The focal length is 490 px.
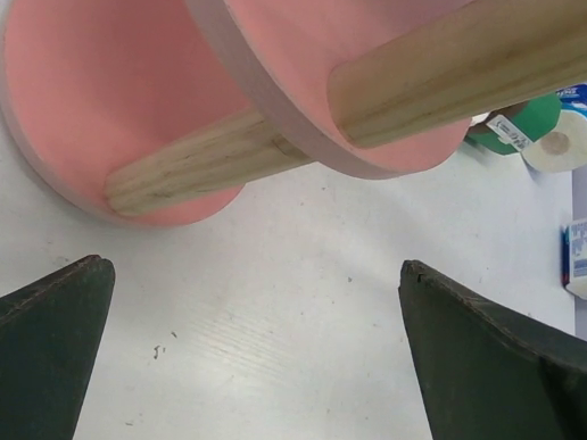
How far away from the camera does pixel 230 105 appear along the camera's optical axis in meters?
0.348

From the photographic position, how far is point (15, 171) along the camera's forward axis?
10.47 inches

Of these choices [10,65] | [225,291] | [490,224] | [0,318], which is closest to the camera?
[0,318]

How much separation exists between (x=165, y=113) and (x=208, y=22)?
179mm

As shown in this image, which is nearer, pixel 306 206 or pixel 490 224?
pixel 306 206

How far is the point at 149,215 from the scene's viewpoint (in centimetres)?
29.1

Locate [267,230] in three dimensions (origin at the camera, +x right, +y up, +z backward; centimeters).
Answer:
(-2.1, -0.8, -39.2)

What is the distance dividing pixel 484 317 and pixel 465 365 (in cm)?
1.1

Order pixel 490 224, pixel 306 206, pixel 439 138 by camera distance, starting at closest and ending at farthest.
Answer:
pixel 439 138 < pixel 306 206 < pixel 490 224

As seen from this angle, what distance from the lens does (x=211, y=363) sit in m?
0.338

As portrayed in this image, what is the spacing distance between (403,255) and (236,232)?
221 millimetres

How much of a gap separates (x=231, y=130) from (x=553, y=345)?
139 millimetres

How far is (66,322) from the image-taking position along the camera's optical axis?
0.116m

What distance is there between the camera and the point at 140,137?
0.958 feet

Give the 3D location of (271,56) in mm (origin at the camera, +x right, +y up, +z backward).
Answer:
(-7, 48, -142)

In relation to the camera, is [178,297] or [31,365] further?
[178,297]

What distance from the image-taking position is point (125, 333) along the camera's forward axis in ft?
0.979

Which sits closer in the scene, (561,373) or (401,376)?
(561,373)

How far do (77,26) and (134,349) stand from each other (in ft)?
0.639

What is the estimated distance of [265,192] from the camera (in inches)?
15.64

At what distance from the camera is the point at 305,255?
0.419m

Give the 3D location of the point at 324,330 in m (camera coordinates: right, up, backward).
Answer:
(0.026, -0.094, -0.422)

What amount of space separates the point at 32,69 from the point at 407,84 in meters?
0.208
